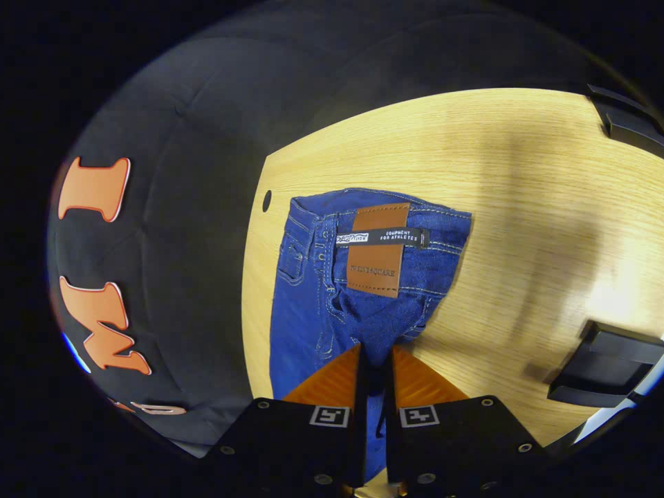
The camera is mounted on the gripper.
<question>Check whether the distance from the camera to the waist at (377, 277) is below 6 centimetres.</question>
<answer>no</answer>
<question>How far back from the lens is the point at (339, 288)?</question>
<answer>approx. 18.7 centimetres</answer>
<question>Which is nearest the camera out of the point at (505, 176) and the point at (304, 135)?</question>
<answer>the point at (505, 176)</answer>
